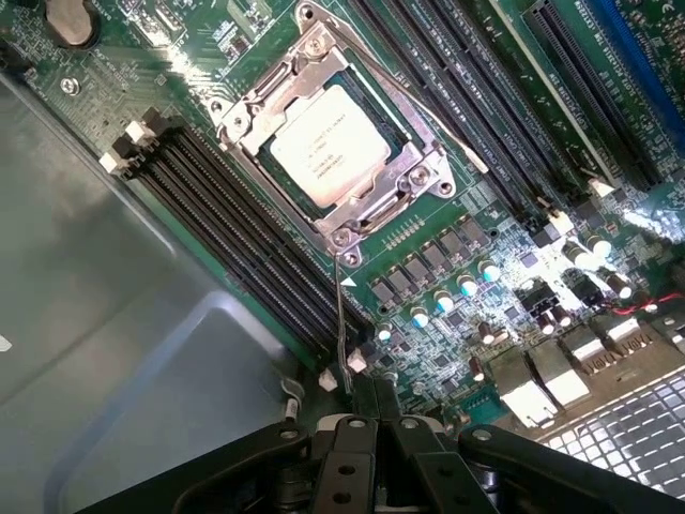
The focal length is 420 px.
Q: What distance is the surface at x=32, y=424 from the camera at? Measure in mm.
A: 115
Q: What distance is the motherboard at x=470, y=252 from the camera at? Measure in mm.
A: 204
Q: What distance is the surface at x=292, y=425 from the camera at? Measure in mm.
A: 104
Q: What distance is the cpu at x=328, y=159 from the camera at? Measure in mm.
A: 187
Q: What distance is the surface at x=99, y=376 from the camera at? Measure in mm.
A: 141
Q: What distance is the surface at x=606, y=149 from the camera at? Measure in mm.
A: 181
